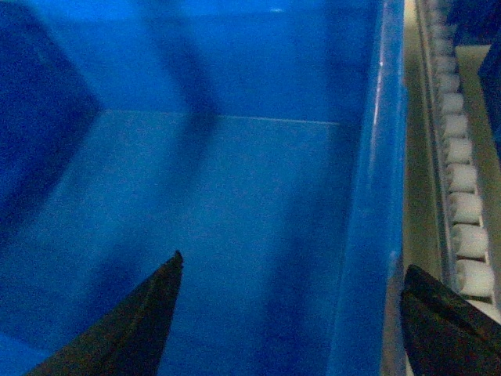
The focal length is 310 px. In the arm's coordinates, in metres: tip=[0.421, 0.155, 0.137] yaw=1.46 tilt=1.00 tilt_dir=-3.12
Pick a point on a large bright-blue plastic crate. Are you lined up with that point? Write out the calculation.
Large bright-blue plastic crate: at (235, 196)
Spot straight below the gripper: (313, 316)
Offset right in the image ≈ -0.070 m
Offset up in the image ≈ 0.111 m
Image right, in the arm's axes = (cos(yaw), sin(yaw)) = (cos(1.46), sin(1.46)) = (0.111, 0.994)
Image up, in the arm's axes = (-sin(yaw), cos(yaw)) = (-0.994, 0.111)
Move = offset right × image right + offset up × image up = -0.070 × (0.111, 0.994) + 0.111 × (-0.994, 0.111) = (-0.118, -0.057) m
Target = tip + move = (0.421, 0.155) + (-0.118, -0.057) = (0.303, 0.098) m
Length of the move = √((-0.118)² + (-0.057)²) = 0.131 m
Lined up (within 0.02 m)? 0.131 ≥ 0.02, so no
